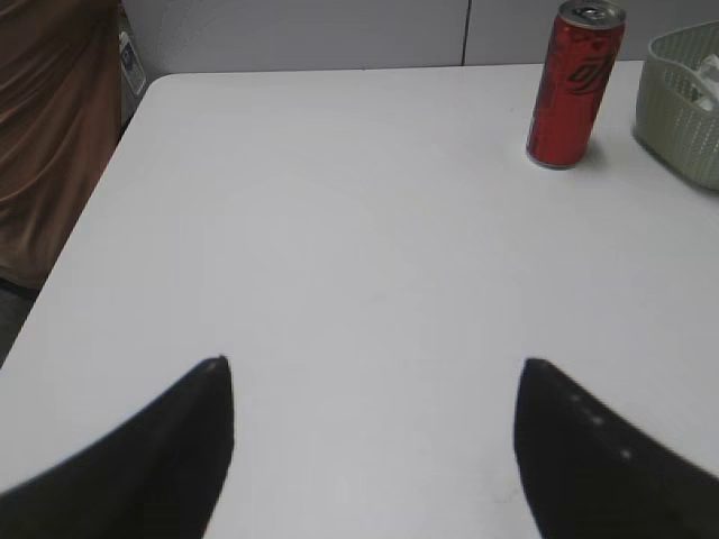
Shift the hand to face the red drink can near (588, 30): how much over and up or down? I need it in centimetres. Reply in plain English.
Move the gripper 17.2 cm right and 8.3 cm up.
The red drink can near (588, 30) — how far ahead of the fingertips along the approach axis? I need it in centimetres. Reply in plain English.
36.9 cm or so.
